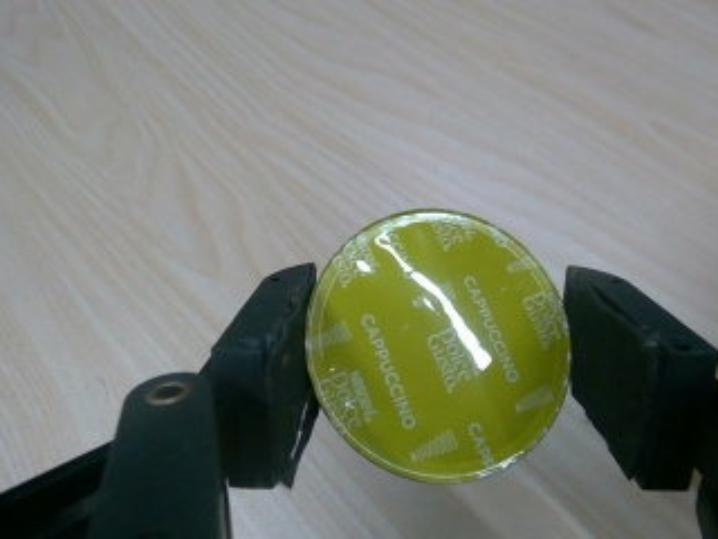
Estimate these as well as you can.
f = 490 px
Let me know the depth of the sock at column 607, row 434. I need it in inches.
No sock in view, so I can't say.
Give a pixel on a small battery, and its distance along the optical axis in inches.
I don't see a small battery.
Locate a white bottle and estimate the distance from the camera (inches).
I can't find the white bottle in this picture.
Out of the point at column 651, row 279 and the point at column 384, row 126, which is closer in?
Should be the point at column 651, row 279.
